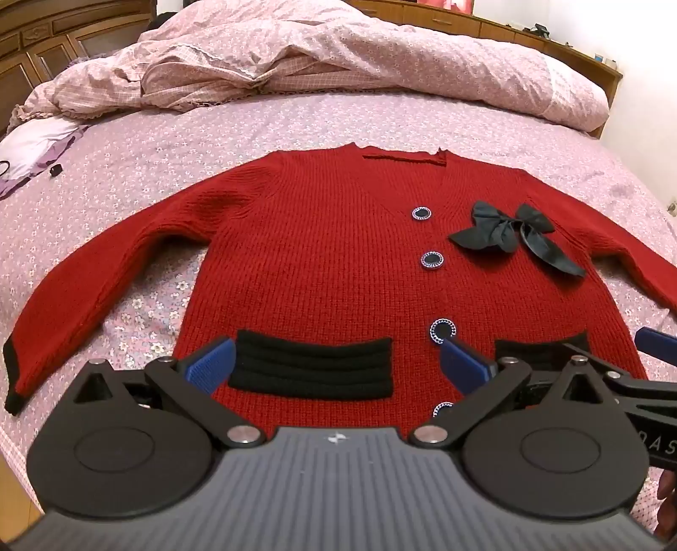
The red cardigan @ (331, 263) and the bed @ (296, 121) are thirty-eight centimetres apart.
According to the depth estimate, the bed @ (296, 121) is fifty-three centimetres from the camera.
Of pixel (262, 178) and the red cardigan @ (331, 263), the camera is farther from pixel (262, 178).
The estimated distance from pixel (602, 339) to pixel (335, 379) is twenty-seven centimetres.
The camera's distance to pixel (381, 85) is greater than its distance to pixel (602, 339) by forty-two centimetres.
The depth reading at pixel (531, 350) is twenty-three centimetres.
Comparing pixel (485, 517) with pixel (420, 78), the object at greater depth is pixel (420, 78).
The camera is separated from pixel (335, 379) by twenty-two centimetres.
